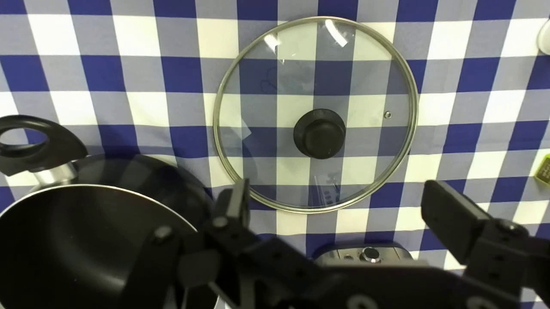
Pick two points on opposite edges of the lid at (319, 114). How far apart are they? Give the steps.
True span ≈ 24.6 cm
Edges: (214, 109), (416, 119)
Apparent span = √((416 − 214)² + (119 − 109)²) = 202 px
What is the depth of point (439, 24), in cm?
35.1
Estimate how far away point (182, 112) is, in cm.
37.5
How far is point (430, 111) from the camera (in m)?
0.39
